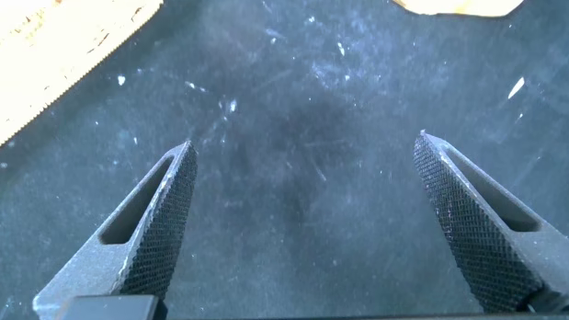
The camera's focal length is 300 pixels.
> Distance from camera: which is greater, pixel (175,287) or pixel (144,80)? Use a full sentence.
Of pixel (175,287) and pixel (144,80), the one farther from the camera is pixel (144,80).
> Less than 0.4 meters from the camera: is that where pixel (423,209) is? True or false?
true
> Give me the depth of pixel (386,43). Roughly is fine. Use a full sentence.
The distance between the lens and pixel (386,43) is 0.25 meters.
> How far is pixel (444,97) from me, looking through this camera? Roughly is fine. Use a full sentence.
The range from the camera to pixel (444,97) is 0.24 meters.
> What's the depth of pixel (79,86) in this frame? Roughly is fine. Use a full sentence.
Pixel (79,86) sits 0.23 meters from the camera.
